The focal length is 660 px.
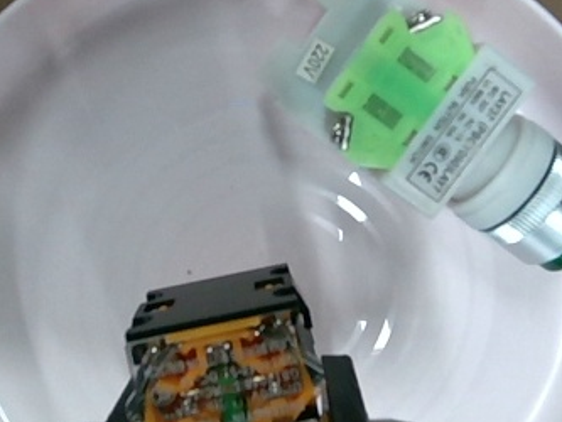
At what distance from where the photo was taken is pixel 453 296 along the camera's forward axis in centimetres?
17.2

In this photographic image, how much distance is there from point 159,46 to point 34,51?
1.11 inches

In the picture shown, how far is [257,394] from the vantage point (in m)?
0.125

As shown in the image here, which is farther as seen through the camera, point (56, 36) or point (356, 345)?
point (356, 345)

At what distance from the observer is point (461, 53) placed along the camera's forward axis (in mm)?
130

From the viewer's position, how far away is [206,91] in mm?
158

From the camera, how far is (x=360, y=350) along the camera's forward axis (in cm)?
17.4

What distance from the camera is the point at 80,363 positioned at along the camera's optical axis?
0.172m

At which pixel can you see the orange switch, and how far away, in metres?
(225,375), 0.126 metres

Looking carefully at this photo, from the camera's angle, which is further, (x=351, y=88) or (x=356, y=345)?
(x=356, y=345)

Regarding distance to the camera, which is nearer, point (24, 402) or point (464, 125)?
point (464, 125)

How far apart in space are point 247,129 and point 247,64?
16 millimetres

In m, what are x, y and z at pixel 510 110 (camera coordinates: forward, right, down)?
(0.132, 0.047, -0.021)

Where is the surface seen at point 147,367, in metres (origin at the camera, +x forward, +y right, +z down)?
(0.130, -0.026, 0.030)

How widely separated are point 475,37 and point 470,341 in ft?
0.259

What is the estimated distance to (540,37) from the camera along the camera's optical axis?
142 millimetres

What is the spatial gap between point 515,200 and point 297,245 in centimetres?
5.5

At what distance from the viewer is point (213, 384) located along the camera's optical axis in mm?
126
